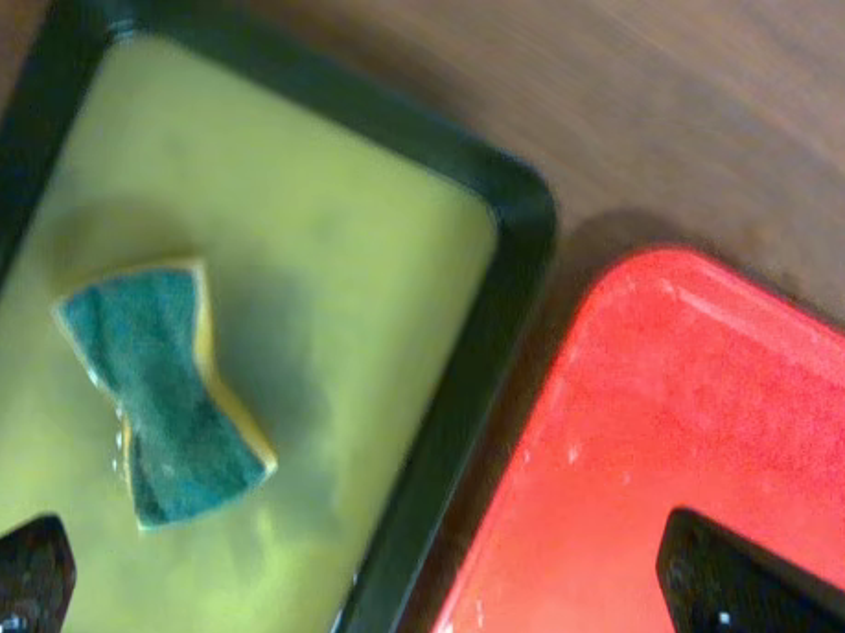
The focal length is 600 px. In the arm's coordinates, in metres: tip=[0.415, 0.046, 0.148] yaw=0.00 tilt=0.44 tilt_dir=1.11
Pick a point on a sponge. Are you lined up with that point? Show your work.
Sponge: at (137, 319)
Going straight down, the gripper lands at: (288, 390)
Gap right in the picture ~ -0.054 m
Gap up in the picture ~ 0.031 m
Picture right, in the arm's axes = (cos(yaw), sin(yaw)) = (cos(0.00), sin(0.00)) = (1.000, 0.000)
Picture up, in the arm's axes = (-sin(yaw), cos(yaw)) = (0.000, 1.000)
Move = gap right * picture right + gap up * picture up = -0.054 * (1.000, 0.000) + 0.031 * (0.000, 1.000) = (-0.054, 0.031) m
Goal = tip + move = (0.415, 0.046) + (-0.054, 0.031) = (0.361, 0.077) m
Distance to move = sqrt((-0.054)**2 + 0.031**2) = 0.062 m
Lined up (within 0.02 m)? 0.062 >= 0.02, so no
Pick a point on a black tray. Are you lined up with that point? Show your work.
Black tray: at (341, 94)
Going straight down, the gripper lands at: (288, 390)
Gap right in the picture ~ 0.018 m
Gap up in the picture ~ 0.116 m
Picture right, in the arm's axes = (cos(yaw), sin(yaw)) = (cos(0.00), sin(0.00)) = (1.000, 0.000)
Picture up, in the arm's axes = (-sin(yaw), cos(yaw)) = (0.000, 1.000)
Move = gap right * picture right + gap up * picture up = 0.018 * (1.000, 0.000) + 0.116 * (0.000, 1.000) = (0.018, 0.116) m
Goal = tip + move = (0.415, 0.046) + (0.018, 0.116) = (0.433, 0.162) m
Distance to move = sqrt(0.018**2 + 0.116**2) = 0.117 m
Lined up (within 0.02 m)? 0.117 >= 0.02, so no
